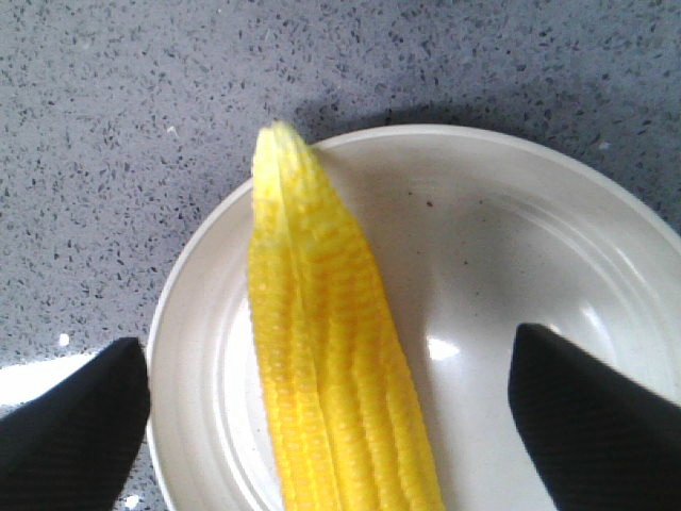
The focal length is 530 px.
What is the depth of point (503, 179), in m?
0.168
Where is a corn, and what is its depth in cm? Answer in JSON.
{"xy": [351, 444], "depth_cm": 15.6}
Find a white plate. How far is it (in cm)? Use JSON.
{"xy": [495, 233], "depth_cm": 17.9}
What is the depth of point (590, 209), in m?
0.161
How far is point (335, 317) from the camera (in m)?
0.153
